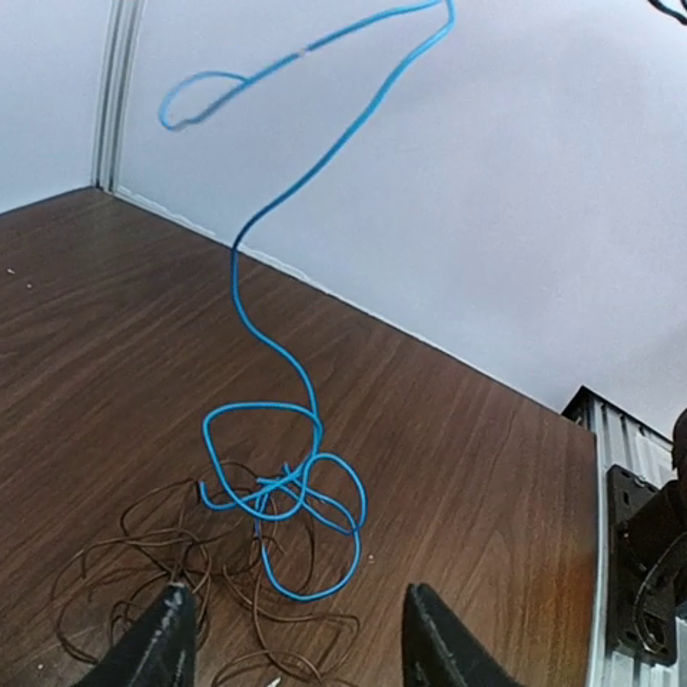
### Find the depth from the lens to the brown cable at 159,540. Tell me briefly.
That's 0.249 m.

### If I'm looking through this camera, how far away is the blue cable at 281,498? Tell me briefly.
0.293 m or so.

